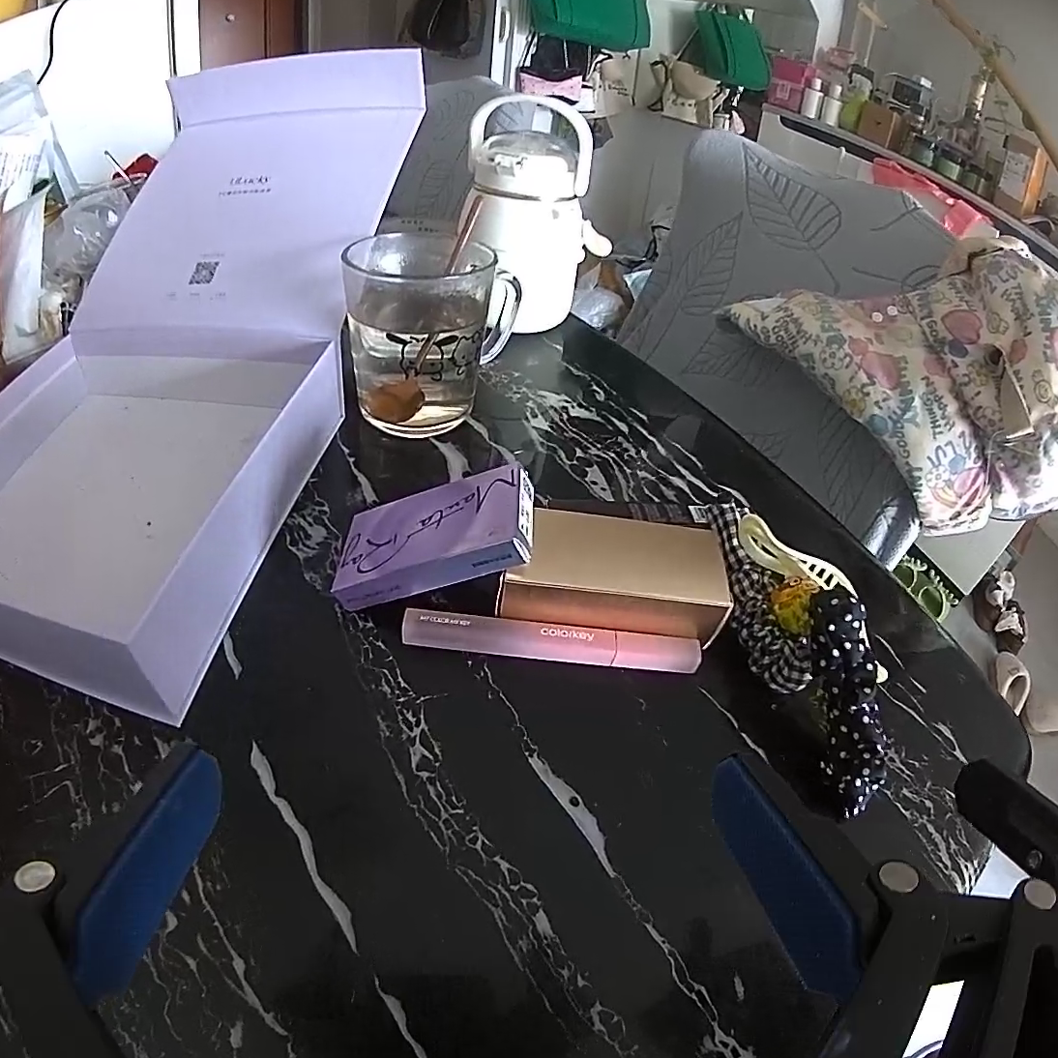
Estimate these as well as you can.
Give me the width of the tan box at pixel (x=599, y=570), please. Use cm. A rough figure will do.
5cm
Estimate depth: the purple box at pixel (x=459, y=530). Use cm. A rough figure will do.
24cm
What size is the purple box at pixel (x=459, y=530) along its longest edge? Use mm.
91mm
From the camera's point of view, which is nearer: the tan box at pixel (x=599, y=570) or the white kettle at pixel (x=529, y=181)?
the tan box
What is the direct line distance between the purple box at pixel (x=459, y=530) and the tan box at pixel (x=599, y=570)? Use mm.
60mm
